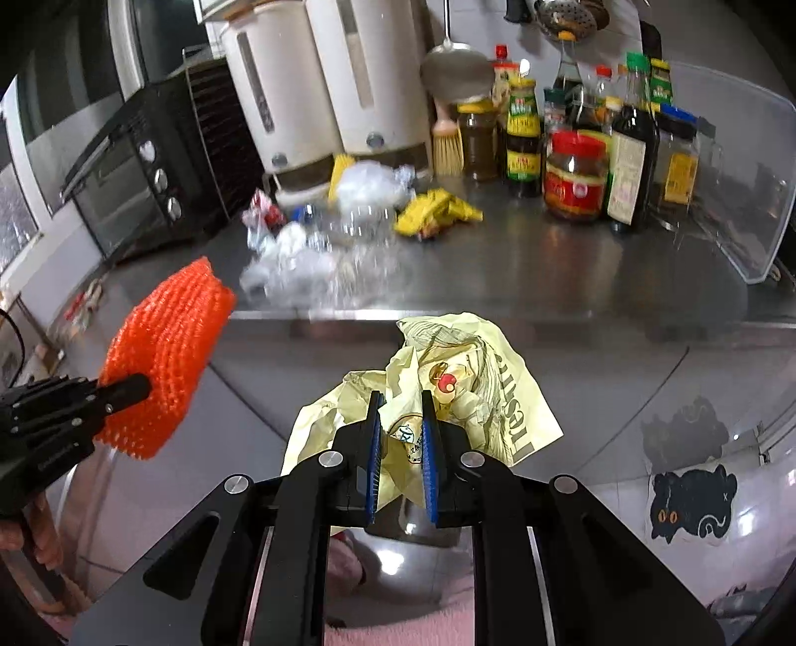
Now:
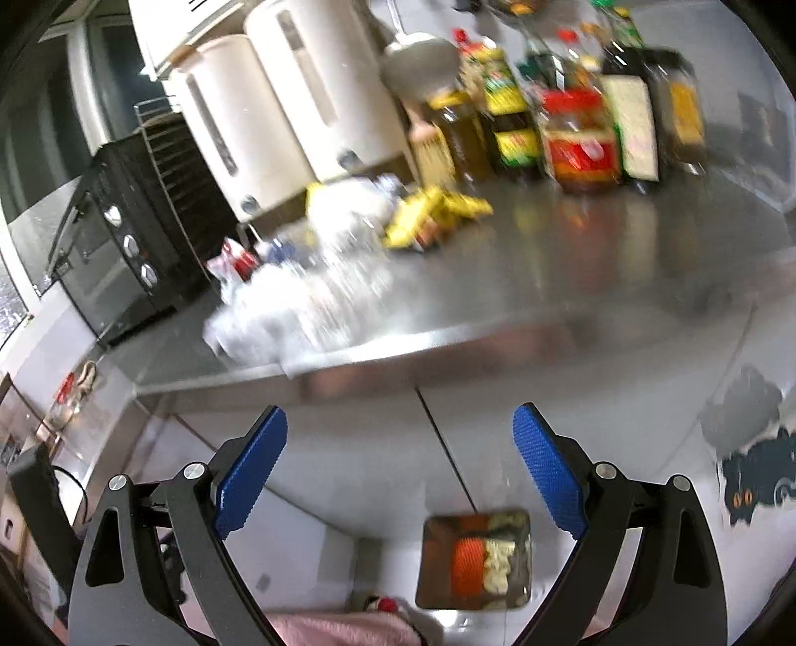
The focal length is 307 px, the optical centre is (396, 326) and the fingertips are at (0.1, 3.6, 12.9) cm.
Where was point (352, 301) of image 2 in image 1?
[365, 273]
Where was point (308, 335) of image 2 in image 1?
[332, 294]
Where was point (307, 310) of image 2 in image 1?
[332, 274]
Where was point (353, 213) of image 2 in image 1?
[373, 195]
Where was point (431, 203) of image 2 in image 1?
[436, 204]
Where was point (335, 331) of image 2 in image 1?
[351, 295]
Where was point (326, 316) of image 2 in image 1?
[345, 282]
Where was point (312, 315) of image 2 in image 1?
[336, 279]
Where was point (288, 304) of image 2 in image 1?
[316, 265]
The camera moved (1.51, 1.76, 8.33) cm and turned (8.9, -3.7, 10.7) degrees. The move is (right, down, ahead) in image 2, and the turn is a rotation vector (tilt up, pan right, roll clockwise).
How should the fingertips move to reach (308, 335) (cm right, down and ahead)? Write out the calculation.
Same point in image 1: (332, 294)
Lens distortion: small
With the camera's turn undone = (332, 294) rotated by (-8.9, 3.7, -10.7) degrees = (352, 352)
Disparity in x = 352 - 308 = 44 px
Pixels from centre = 352 - 396 = -44 px
Depth = (focal length × move right - pixels from centre × move ahead) / disparity = (307 × 1.51 - (-44) × 8.33) / 44 = (463.57 - (-366.52)) / 44 = 830.09 / 44 = 18.9 cm
Right of the camera ≈ -5.6 cm
Down from the camera ≈ 0.6 cm
Offset = (right, down, depth) - fingertips = (-5.6, 0.6, 18.9) - (0.1, 3.6, 12.9) = (-5.7, -3.0, 6.0) cm
Between the fingers? no
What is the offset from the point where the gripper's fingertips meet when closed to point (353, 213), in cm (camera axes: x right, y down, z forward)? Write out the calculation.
Same point in image 1: (373, 195)
Lens distortion: too large to triangulate
Depth ≈ 30.3 cm
Right of the camera ≈ -4.5 cm
Down from the camera ≈ -11.8 cm
Offset = (right, down, depth) - fingertips = (-4.5, -11.8, 30.3) - (0.1, 3.6, 12.9) = (-4.6, -15.4, 17.4) cm
Between the fingers? no
